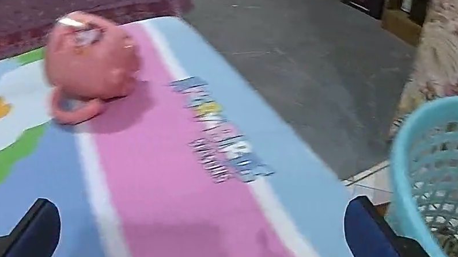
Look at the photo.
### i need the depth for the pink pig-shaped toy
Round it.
29 cm

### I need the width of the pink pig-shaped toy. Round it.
9 cm

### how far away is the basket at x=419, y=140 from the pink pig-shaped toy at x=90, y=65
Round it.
30 cm

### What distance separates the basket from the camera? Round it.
28 cm

